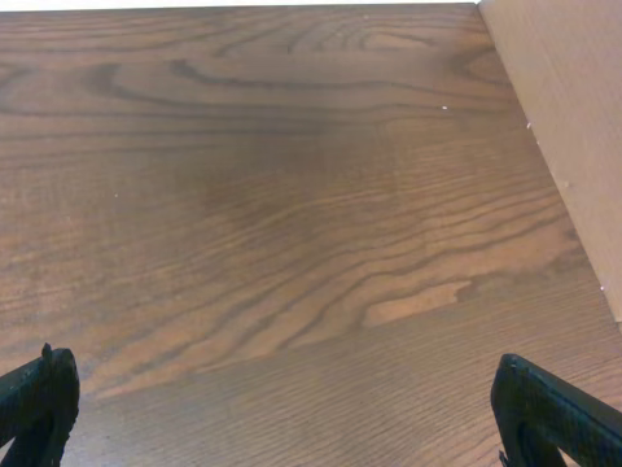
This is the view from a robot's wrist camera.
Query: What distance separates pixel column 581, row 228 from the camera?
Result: 0.489 m.
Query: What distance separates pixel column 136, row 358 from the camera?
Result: 0.314 m.
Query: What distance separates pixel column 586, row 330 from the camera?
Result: 0.454 m.
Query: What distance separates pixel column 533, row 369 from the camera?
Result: 0.086 m.
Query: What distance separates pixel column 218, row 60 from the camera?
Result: 0.414 m.
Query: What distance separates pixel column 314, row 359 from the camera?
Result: 0.354 m.
